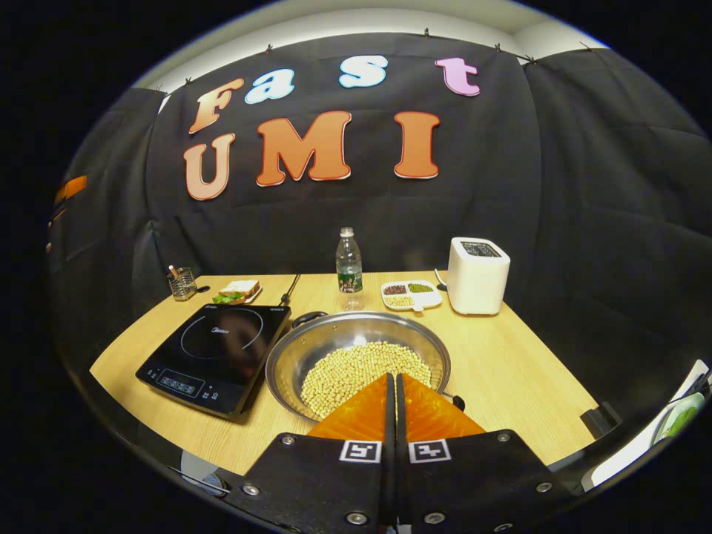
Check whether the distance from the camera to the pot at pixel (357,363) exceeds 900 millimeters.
No

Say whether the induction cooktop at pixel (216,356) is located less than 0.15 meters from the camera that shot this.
No

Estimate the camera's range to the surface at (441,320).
Looks like 51.2 centimeters.

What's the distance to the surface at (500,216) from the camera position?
Close to 79.8 centimeters.

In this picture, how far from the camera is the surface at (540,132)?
Around 62.7 centimeters.

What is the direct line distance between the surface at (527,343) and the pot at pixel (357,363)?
That's roughly 35.2 centimeters.

